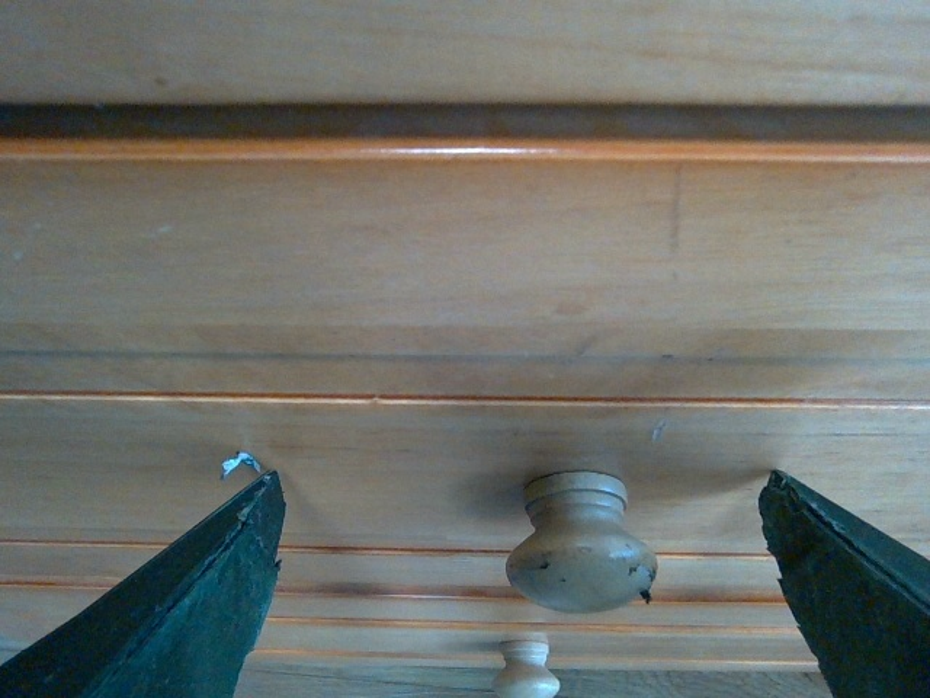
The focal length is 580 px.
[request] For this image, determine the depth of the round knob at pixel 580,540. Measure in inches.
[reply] approx. 3.6 inches
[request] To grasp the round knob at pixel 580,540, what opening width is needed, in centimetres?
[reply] approx. 2.0 centimetres
